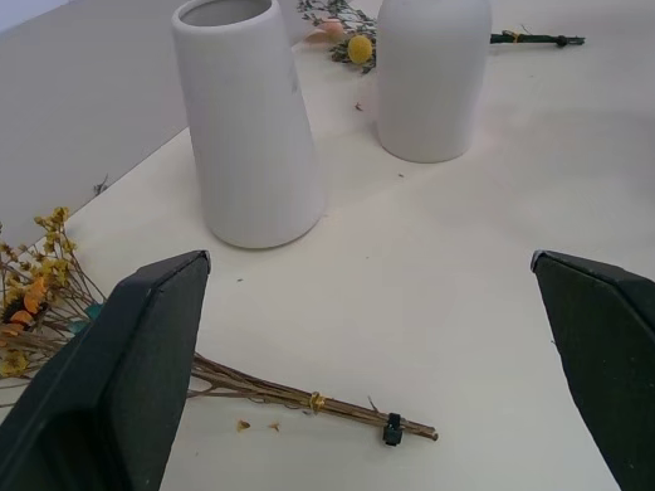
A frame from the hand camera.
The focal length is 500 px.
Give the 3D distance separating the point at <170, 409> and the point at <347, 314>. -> I get 19.6cm.
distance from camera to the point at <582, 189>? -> About 33.1cm from the camera.
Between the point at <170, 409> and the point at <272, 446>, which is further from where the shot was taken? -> the point at <272, 446>
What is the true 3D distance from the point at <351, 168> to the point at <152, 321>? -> About 30.2cm.
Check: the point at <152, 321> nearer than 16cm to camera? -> Yes
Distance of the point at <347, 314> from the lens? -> Estimated at 27.2cm.
